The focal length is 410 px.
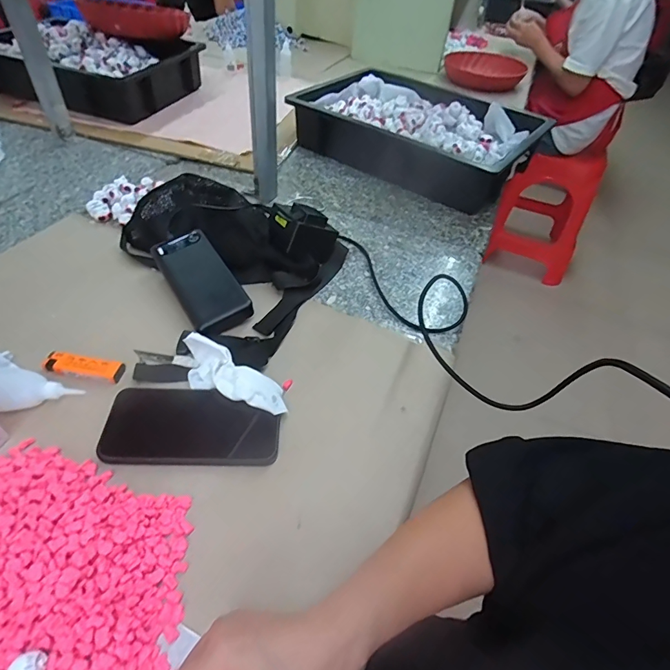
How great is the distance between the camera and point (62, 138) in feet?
2.666

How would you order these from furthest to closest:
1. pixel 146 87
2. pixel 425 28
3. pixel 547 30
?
pixel 547 30
pixel 425 28
pixel 146 87

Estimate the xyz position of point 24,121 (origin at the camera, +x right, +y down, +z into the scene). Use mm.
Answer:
(-661, -454, 866)

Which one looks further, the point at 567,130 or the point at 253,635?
the point at 567,130

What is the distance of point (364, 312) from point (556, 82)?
1.414 metres

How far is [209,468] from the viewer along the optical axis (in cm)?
38.1

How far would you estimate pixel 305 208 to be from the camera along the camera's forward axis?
551 millimetres

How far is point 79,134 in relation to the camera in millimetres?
828

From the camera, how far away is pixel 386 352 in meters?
0.489

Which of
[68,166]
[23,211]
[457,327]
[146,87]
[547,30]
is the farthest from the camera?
[547,30]

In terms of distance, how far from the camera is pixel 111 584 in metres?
0.296

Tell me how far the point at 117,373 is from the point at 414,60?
1.429m

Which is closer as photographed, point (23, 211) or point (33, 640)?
point (33, 640)

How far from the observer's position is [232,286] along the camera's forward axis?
501 millimetres

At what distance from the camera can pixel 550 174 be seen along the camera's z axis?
1.739 m

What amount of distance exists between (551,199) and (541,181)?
16.3 centimetres

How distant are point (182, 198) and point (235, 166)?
260mm

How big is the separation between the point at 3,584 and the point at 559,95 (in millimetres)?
1840

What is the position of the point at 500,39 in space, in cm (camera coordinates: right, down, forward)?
(67.1, -120.1, 171.3)

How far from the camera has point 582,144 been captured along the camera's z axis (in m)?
1.518

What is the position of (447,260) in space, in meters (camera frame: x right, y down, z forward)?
(0.171, -0.113, 0.636)

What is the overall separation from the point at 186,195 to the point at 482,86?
3.665ft

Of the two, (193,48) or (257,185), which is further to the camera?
(193,48)
